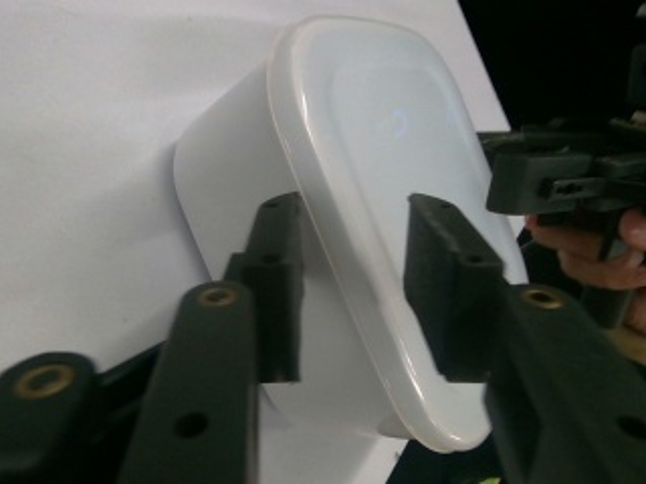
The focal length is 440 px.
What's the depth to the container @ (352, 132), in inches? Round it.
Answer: About 4 inches from the camera.
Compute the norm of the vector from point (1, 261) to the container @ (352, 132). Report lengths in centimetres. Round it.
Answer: Just about 9 centimetres.
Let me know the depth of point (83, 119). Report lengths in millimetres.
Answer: The depth is 126 millimetres.
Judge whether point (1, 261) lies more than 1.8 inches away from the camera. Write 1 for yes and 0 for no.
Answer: 1
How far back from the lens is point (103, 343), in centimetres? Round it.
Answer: About 11 centimetres.
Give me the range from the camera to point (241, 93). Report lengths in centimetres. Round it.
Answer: Point (241, 93) sits about 12 centimetres away.
